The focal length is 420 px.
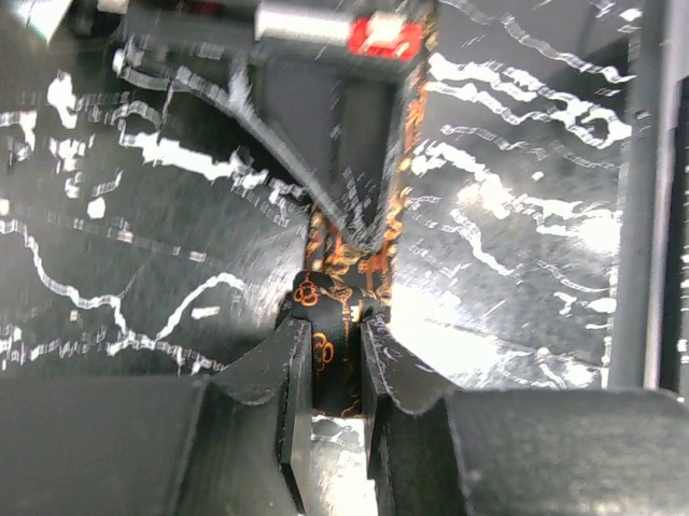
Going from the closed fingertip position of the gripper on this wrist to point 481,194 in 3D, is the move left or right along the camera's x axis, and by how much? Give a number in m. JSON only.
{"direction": "right", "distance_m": 0.072}

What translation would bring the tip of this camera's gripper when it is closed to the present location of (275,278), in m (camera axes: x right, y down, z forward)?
(-0.030, -0.012, 0.040)

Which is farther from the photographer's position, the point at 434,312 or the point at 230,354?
the point at 434,312

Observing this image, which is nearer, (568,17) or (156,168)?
(156,168)

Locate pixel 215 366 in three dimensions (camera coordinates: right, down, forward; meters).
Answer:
(-0.055, 0.044, 0.178)

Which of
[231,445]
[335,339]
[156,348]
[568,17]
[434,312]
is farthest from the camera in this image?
[568,17]

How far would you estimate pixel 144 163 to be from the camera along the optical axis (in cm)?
18.7

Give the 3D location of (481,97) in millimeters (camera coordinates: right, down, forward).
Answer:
(74, -90, 228)

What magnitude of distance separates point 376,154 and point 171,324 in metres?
0.110

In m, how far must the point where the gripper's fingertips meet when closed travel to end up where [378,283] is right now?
0.025

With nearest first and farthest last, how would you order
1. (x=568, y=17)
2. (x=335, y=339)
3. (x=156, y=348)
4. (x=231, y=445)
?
(x=231, y=445) → (x=335, y=339) → (x=156, y=348) → (x=568, y=17)

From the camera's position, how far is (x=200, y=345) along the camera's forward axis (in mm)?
178

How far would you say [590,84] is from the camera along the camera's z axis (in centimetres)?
24.5

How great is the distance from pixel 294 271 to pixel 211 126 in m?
0.079

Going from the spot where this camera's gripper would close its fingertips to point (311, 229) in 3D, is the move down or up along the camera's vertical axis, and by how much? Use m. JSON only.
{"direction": "up", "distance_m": 0.034}

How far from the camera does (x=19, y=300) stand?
0.168m

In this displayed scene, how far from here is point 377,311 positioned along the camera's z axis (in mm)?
139

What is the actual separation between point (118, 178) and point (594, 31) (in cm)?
28.1

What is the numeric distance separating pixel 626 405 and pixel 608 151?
254 millimetres

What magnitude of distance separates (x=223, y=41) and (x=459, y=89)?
14.0 cm

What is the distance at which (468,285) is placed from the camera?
0.680 ft

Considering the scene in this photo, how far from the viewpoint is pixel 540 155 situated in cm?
22.9

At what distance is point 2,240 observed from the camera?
170 millimetres

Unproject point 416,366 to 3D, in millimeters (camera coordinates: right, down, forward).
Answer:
(15, 23, 91)

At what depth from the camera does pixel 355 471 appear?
181 mm

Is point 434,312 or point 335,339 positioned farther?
point 434,312

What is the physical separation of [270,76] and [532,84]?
0.164 m
